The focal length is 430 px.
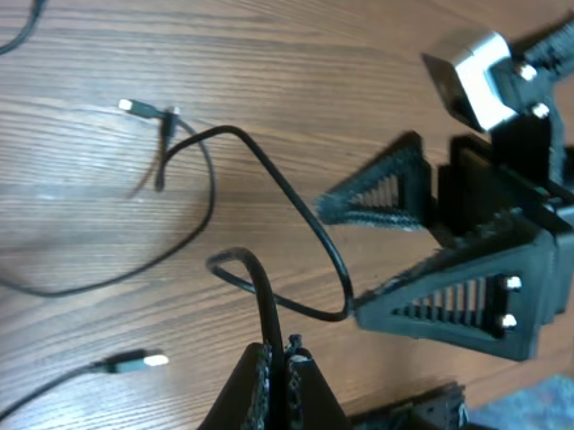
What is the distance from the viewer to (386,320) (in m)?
0.18

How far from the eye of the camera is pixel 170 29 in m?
0.41

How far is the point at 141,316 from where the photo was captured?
1.345 ft

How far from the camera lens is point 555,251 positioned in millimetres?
159

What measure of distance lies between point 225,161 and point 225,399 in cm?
39.3

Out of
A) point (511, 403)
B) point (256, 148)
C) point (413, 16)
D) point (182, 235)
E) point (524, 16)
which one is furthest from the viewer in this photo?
point (511, 403)

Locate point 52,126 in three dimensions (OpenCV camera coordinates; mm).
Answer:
(-200, -76, 359)

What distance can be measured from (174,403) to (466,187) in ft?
1.17

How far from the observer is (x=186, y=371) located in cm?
43.8

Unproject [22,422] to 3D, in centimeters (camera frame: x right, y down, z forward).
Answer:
(-22.8, 17.9, 36.0)

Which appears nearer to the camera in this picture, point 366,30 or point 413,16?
point 366,30

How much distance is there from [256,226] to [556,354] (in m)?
0.76

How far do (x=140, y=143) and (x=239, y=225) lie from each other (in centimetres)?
13.3

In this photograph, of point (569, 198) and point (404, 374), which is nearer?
point (569, 198)

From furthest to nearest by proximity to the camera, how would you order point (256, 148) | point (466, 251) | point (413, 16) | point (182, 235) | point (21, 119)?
point (413, 16)
point (256, 148)
point (182, 235)
point (21, 119)
point (466, 251)

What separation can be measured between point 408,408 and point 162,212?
44.0 cm

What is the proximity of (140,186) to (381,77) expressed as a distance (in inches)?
13.50

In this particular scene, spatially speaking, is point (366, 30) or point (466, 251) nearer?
point (466, 251)

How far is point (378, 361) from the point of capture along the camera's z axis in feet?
1.92

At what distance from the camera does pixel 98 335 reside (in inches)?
15.33

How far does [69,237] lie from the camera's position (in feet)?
1.22

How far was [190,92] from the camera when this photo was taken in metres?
0.42

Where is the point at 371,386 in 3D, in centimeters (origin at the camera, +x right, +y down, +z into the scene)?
(11.7, 23.5, 58.2)
